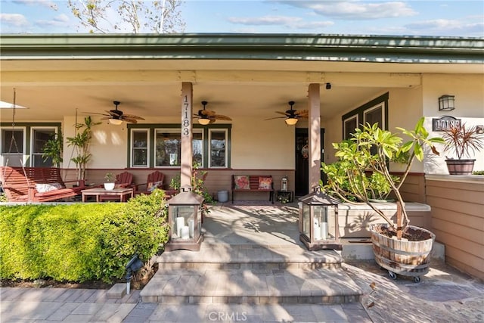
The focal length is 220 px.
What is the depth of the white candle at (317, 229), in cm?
291.0
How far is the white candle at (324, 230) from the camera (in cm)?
293.0
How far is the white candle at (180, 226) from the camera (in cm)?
290.2
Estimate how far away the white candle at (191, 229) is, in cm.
290.2
